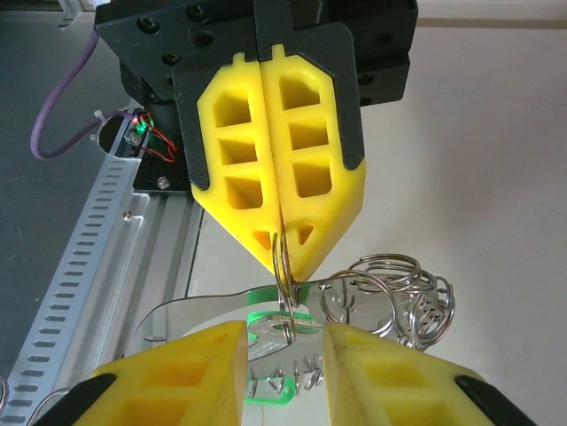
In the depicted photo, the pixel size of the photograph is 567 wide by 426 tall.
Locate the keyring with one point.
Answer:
(285, 284)

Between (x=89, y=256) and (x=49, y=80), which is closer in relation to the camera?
(x=89, y=256)

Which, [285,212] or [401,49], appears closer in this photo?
[285,212]

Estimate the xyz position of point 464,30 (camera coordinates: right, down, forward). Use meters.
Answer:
(0.298, -0.297, 0.561)

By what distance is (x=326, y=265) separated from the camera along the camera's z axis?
33.2 cm

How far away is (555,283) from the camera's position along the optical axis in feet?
1.047

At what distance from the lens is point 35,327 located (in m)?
0.301

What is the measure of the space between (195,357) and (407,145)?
40.3 centimetres

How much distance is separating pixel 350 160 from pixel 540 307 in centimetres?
31.5

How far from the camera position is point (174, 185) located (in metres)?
0.376

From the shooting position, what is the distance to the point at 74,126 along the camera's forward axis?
441 mm

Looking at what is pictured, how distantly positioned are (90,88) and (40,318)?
326 mm

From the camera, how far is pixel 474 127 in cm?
43.5

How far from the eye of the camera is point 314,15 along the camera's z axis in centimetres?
9.8

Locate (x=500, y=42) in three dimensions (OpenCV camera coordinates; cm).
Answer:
(34.4, -26.8, 54.1)

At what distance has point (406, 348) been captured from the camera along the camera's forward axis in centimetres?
7.5

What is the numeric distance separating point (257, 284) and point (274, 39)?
253 mm

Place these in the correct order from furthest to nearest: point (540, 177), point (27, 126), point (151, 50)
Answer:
point (27, 126) > point (540, 177) > point (151, 50)
